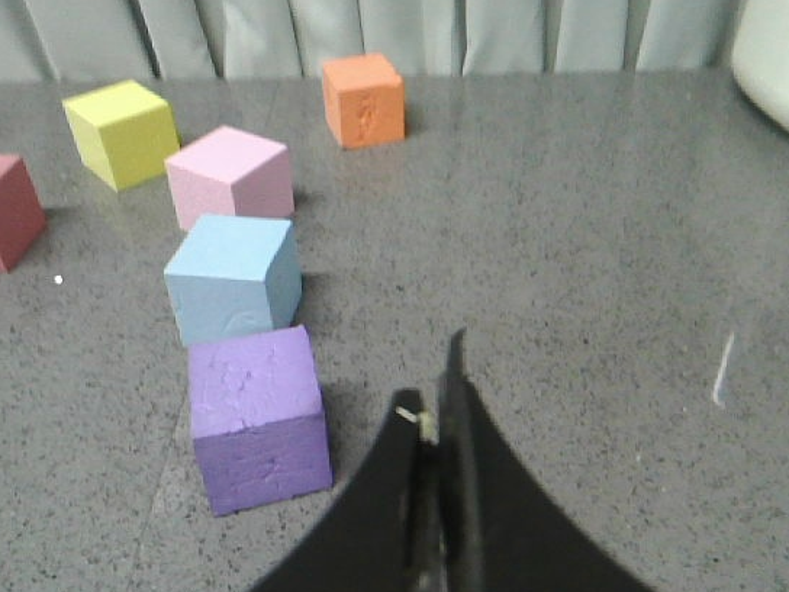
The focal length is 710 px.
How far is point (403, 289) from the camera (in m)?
0.484
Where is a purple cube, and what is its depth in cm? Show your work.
Location: (255, 396)
Opposite edges: (240, 337), (273, 500)
Size in the image = √((273 − 240)² + (500 − 337)²) = 166 px
True size ≈ 8.1 cm
Depth = focal length × true size ÷ size in the image = 710 × 8.1 ÷ 166 = 34.6 cm
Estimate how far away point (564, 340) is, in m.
0.446
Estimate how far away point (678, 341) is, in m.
0.445
